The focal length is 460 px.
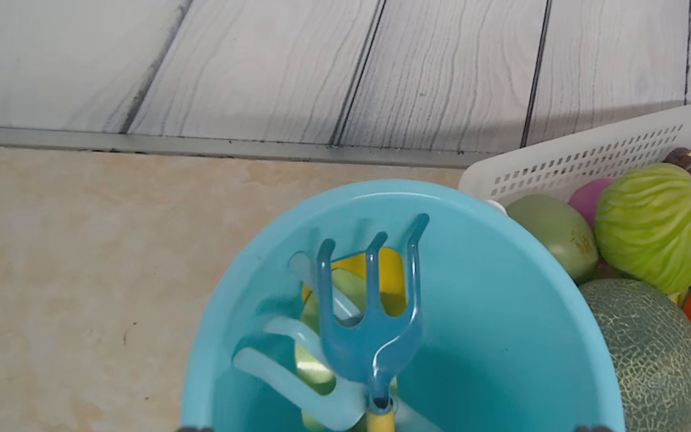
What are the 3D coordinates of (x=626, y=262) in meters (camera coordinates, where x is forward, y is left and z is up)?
(0.351, -0.224, -0.034)

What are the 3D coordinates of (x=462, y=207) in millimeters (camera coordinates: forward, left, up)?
(265, -70, 5)

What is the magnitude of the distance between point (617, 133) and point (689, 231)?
12.5cm

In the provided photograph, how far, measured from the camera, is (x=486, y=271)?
27.5cm

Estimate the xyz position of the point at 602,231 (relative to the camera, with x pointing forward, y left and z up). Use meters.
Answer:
(0.360, -0.210, -0.011)

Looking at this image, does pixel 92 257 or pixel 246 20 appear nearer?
pixel 246 20

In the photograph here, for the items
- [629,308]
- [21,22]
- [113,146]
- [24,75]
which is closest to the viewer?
[629,308]

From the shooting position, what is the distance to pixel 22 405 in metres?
0.366

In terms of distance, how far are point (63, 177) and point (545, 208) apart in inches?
17.59

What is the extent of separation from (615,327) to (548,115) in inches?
10.50

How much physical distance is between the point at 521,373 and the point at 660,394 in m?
0.114

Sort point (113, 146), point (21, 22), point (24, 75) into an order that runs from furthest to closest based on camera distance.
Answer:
point (113, 146), point (24, 75), point (21, 22)

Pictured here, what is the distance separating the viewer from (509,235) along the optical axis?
261 mm

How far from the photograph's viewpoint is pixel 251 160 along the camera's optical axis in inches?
19.23

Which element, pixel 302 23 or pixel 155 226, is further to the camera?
pixel 155 226

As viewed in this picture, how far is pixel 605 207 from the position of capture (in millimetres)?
357

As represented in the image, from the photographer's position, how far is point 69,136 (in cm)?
47.3

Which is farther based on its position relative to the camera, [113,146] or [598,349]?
[113,146]

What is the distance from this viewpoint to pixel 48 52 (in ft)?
1.308

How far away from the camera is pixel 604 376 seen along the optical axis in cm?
22.9

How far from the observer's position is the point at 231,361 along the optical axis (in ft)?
0.799

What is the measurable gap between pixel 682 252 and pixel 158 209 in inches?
17.75

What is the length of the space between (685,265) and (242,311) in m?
0.327
